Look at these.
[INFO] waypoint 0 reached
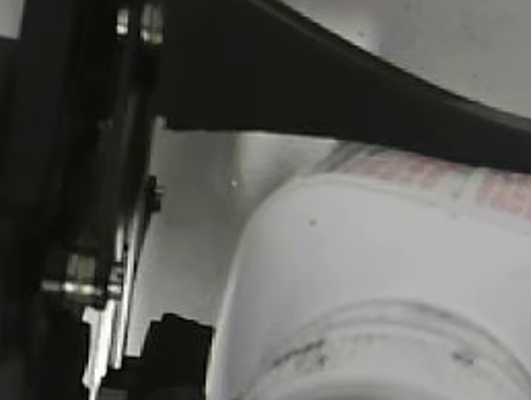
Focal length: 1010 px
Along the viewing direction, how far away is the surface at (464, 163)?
About 158 mm
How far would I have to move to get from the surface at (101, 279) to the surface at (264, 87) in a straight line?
About 37 mm
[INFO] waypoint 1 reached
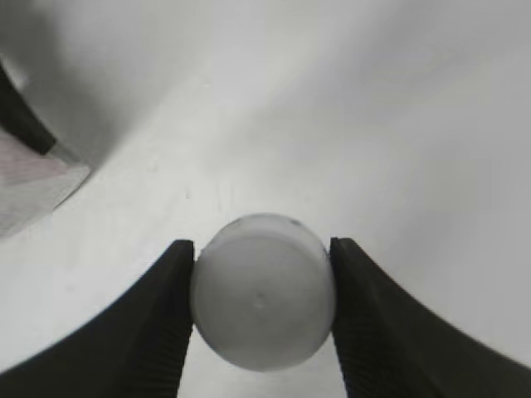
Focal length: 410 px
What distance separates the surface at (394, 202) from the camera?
About 257 mm
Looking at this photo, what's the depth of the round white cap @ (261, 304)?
About 105 mm
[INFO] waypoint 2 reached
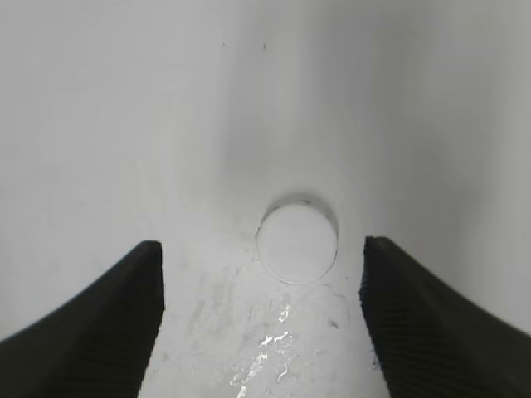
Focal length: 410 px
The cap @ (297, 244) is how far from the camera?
About 201 mm
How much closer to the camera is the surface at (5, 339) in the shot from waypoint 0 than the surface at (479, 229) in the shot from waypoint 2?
45 mm
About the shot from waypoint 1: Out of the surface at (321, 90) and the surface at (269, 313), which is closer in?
The surface at (269, 313)
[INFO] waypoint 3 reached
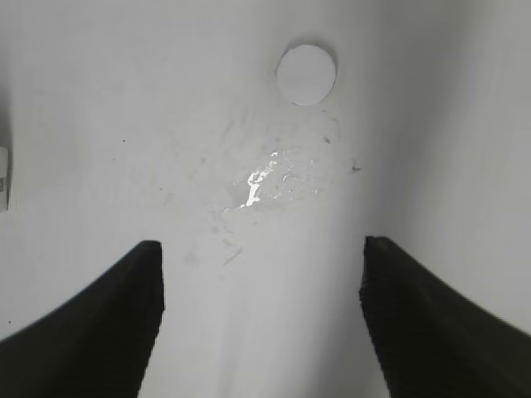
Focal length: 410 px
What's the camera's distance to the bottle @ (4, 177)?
About 320 mm
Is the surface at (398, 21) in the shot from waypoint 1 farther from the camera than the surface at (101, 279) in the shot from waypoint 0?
Yes
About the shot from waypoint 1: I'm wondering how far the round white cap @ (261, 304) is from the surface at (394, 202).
About 173 mm
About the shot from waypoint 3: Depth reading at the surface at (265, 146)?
About 297 mm
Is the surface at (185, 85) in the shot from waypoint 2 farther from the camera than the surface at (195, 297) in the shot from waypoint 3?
No
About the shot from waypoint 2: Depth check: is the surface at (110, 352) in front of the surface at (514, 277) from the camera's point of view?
Yes
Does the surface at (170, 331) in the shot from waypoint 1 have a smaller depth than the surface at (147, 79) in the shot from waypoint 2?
Yes
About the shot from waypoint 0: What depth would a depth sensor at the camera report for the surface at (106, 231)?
About 156 mm
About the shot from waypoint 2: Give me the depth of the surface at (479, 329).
About 74 mm
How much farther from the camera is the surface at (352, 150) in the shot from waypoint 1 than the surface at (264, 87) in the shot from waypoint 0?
95 mm
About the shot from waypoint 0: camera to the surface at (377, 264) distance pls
About 124 mm
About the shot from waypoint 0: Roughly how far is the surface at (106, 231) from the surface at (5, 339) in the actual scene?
About 21 mm
